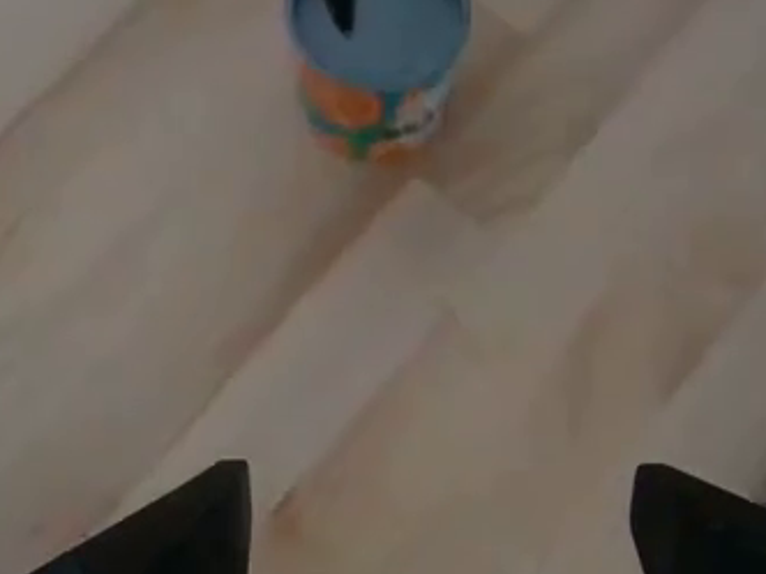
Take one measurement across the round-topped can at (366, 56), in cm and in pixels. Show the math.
Real size ≈ 5.5 cm
Edge pixels: (301, 56), (460, 56)
Apparent size = 460 − 301 = 159 px
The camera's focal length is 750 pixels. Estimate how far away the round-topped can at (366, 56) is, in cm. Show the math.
Distance from the camera = focal length × real size ÷ apparent size = 750 × 5.5 ÷ 159 = 25.9 cm
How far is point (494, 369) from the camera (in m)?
0.31
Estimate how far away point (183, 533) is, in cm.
7.8
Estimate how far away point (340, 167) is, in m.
0.31
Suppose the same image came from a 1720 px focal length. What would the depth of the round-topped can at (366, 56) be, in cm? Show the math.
Distance from the camera = focal length × real size ÷ apparent size = 1720 × 5.5 ÷ 159 = 59.5 cm
